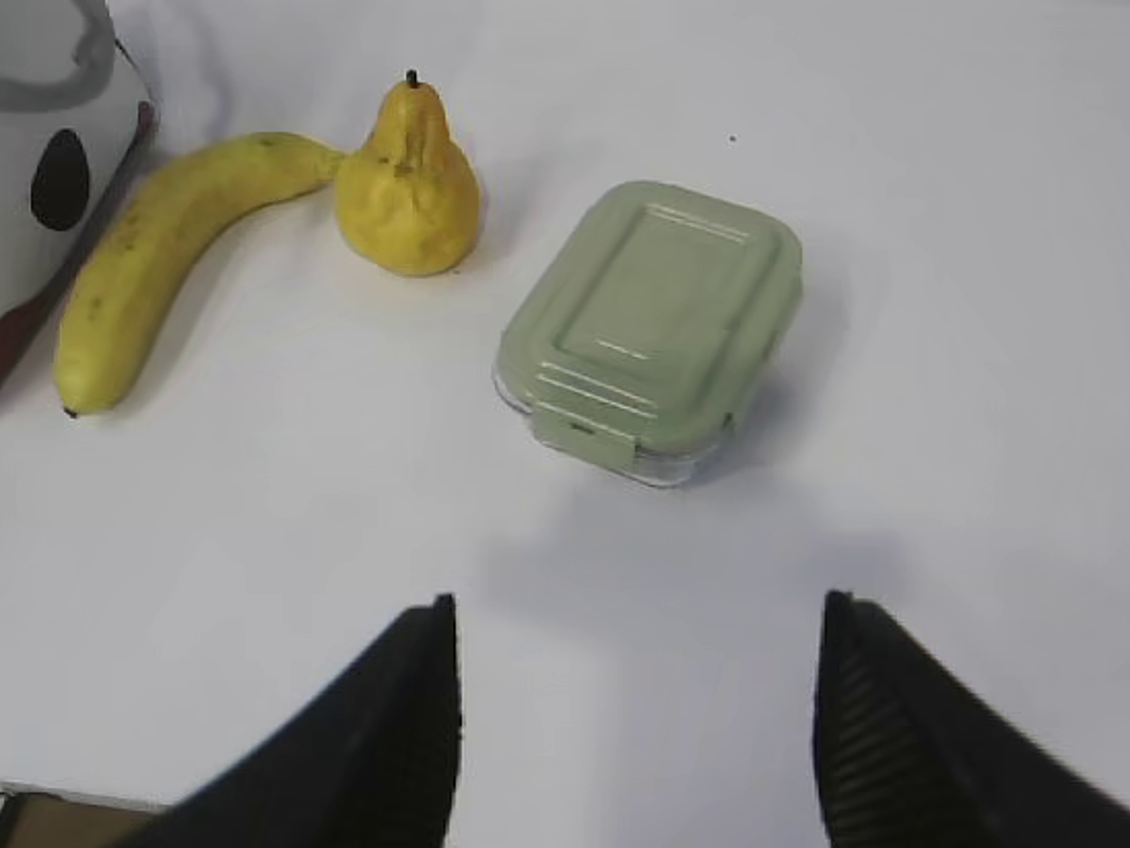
**Would light from a torch held at the banana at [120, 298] have to travel left or right across the picture to reach the pear?**
right

**Reading across the image the way English is read, which one comes earlier, the pear or the banana?**
the banana

